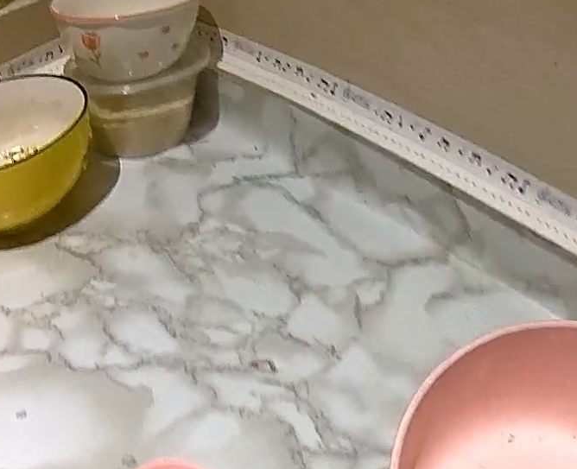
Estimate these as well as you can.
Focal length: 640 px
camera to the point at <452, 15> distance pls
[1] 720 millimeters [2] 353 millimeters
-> [2]
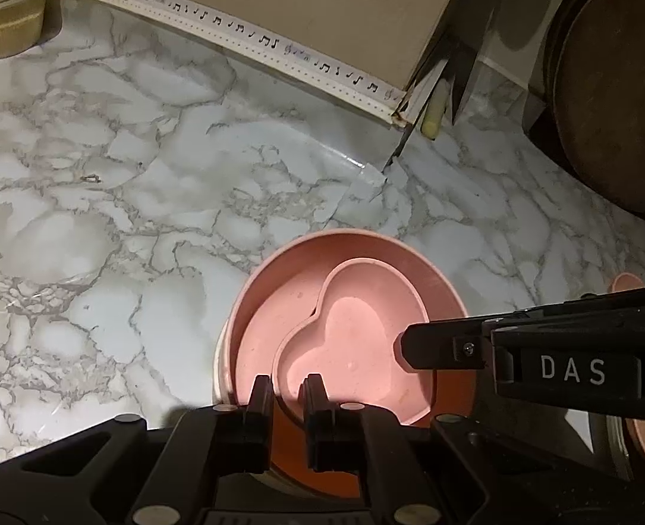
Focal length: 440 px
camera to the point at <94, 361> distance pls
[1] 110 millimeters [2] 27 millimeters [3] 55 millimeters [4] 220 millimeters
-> [4]
